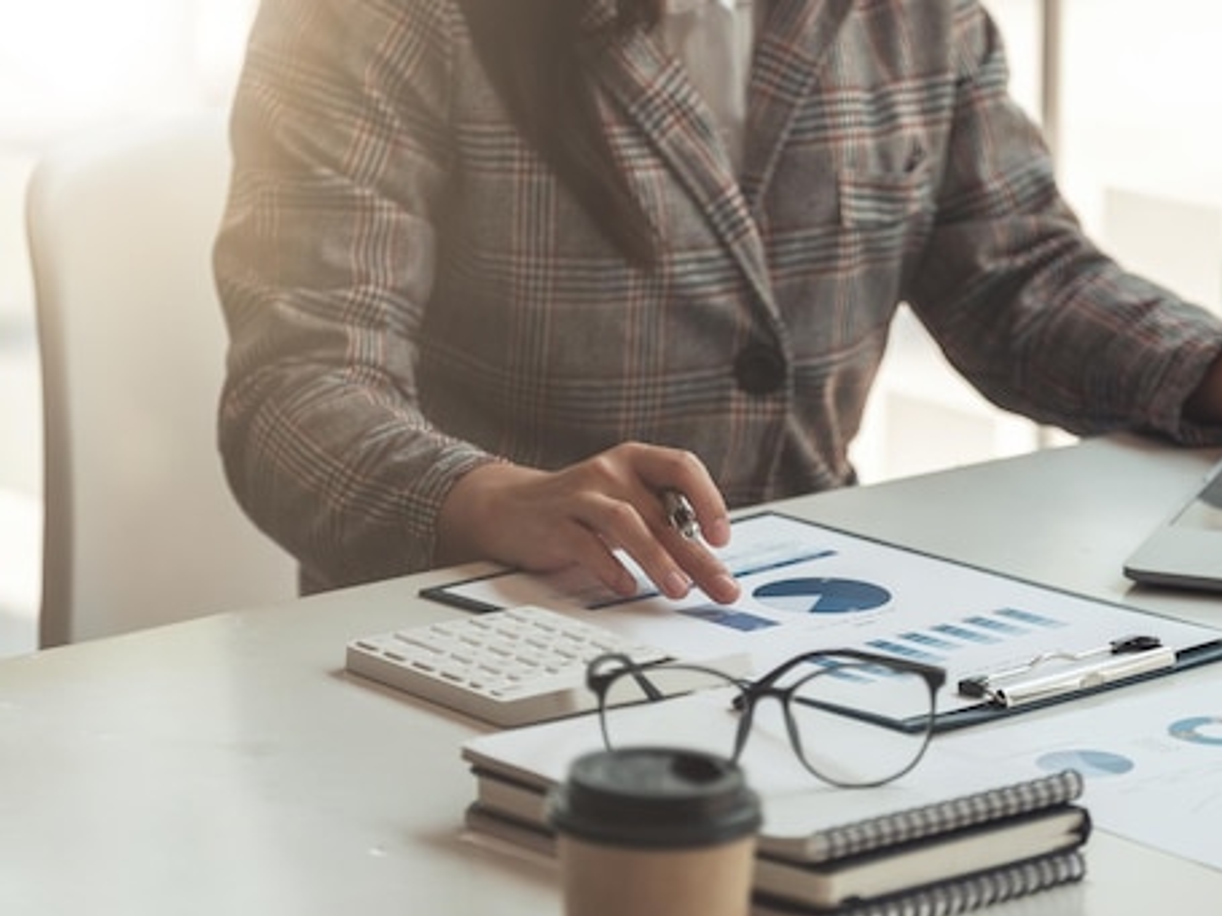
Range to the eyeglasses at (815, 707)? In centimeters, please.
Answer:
160.7 centimeters
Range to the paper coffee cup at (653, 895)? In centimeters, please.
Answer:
136.9 centimeters
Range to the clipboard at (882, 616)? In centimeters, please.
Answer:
183.7 centimeters
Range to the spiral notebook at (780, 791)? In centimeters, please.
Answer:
151.7 centimeters
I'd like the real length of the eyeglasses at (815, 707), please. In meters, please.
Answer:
0.139 meters
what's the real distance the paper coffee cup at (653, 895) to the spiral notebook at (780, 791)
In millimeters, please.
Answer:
156 millimeters
